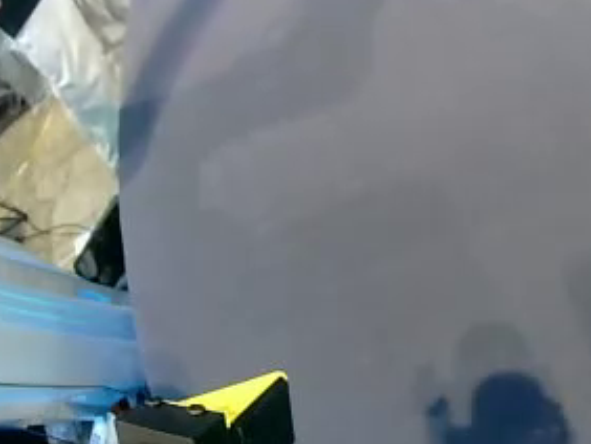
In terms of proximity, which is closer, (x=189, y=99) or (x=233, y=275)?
(x=233, y=275)

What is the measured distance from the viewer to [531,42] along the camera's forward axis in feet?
1.432

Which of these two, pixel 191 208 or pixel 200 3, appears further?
pixel 200 3

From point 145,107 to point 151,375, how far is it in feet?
1.278

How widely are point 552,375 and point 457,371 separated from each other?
0.299ft

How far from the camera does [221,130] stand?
57.8 cm

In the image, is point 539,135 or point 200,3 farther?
point 200,3

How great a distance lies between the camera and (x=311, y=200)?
1.618 ft

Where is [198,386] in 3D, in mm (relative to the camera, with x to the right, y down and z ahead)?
(-127, 189, 494)

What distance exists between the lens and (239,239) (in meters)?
0.518

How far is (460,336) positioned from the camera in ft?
1.275

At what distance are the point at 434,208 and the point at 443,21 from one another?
24.9cm

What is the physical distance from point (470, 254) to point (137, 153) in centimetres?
49.5

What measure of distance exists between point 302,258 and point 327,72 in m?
0.235

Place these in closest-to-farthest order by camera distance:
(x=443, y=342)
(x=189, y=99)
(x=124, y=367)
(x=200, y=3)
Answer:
1. (x=443, y=342)
2. (x=189, y=99)
3. (x=200, y=3)
4. (x=124, y=367)

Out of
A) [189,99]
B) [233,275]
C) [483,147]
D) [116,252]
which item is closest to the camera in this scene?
[483,147]

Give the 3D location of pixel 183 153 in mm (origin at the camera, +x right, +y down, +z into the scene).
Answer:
(-159, -90, 596)

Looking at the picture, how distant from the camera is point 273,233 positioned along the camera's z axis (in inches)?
19.74

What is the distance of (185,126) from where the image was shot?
609 mm

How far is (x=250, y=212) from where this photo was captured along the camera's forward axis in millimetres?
522

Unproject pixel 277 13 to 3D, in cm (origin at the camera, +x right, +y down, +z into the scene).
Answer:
(-4.5, -30.3, 60.7)

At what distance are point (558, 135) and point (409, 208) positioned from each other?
0.179 m

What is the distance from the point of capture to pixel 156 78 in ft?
2.211
